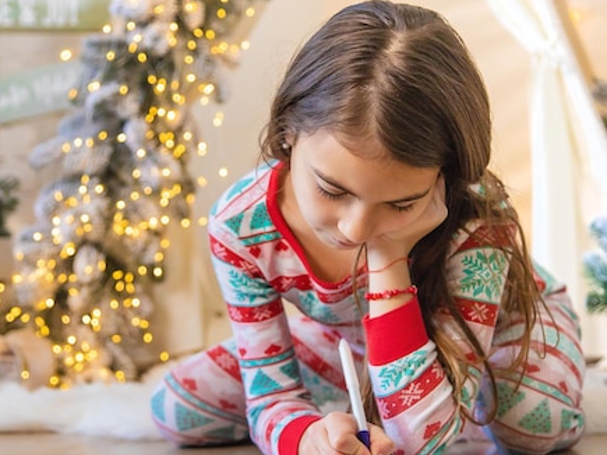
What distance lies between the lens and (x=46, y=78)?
9.31 ft

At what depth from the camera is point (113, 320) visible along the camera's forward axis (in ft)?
8.00

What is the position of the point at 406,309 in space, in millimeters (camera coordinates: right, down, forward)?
(104, 82, 1135)

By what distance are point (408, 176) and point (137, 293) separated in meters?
1.57

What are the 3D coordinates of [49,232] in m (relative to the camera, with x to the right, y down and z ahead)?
(-0.54, 0.01, 2.39)

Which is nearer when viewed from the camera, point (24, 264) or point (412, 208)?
point (412, 208)

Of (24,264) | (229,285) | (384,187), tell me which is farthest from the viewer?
(24,264)

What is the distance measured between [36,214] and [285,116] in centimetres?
143

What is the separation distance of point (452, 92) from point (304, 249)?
0.29 metres

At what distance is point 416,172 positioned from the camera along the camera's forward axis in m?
1.02

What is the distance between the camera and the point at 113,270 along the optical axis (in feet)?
8.10

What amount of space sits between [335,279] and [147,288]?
1.35 m

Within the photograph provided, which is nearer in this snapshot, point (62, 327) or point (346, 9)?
point (346, 9)

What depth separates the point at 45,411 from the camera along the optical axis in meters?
1.75

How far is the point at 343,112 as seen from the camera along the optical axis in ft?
3.29

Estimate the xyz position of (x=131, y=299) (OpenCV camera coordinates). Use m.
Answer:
(-0.38, 0.16, 2.47)

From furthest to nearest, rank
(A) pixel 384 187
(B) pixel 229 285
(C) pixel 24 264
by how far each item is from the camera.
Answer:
1. (C) pixel 24 264
2. (B) pixel 229 285
3. (A) pixel 384 187

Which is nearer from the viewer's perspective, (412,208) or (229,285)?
(412,208)

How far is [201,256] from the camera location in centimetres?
281

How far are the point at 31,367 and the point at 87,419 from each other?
1.90 feet

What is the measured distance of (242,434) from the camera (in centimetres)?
152

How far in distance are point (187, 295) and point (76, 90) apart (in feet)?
1.74

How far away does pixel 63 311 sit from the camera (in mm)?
2415
